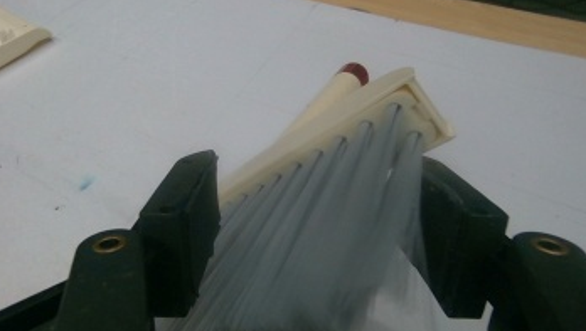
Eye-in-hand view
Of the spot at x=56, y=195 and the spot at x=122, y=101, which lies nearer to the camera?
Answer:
The spot at x=56, y=195.
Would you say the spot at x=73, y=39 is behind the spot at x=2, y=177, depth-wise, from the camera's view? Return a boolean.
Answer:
True
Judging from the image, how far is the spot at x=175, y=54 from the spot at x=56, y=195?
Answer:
~157 millimeters.
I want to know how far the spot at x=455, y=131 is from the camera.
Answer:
~260 millimeters.
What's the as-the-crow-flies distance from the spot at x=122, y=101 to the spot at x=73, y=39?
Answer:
~118 millimeters.
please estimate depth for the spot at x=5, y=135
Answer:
~265 millimeters.
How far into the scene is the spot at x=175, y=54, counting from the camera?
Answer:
~320 millimeters.
